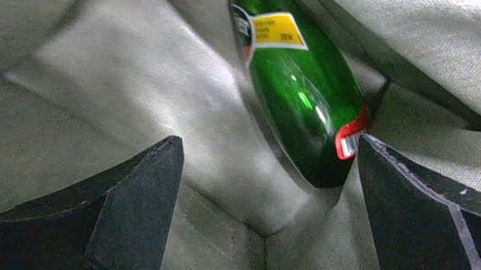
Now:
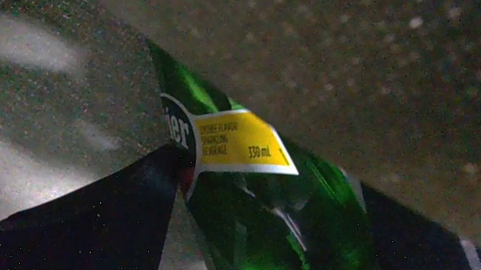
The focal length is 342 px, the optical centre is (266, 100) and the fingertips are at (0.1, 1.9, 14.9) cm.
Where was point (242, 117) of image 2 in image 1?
[278, 17]
